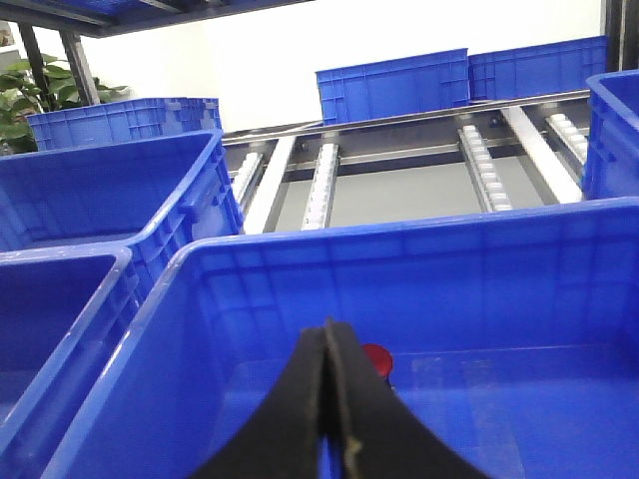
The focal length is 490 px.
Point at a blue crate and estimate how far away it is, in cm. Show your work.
Position in the image: (424, 82)
Opposite edges: (321, 99), (468, 76)
Size in pixels = sqrt((468 - 321)^2 + (99 - 76)^2) = 149 px
Physical size ≈ 42.3 cm
Depth = focal length * physical size / size in pixels = 490 * 42.3 / 149 = 139.1 cm
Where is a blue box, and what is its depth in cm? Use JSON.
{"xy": [553, 67], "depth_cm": 168.0}
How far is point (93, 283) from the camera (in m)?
0.51
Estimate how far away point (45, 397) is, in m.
0.35
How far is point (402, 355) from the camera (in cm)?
52.1
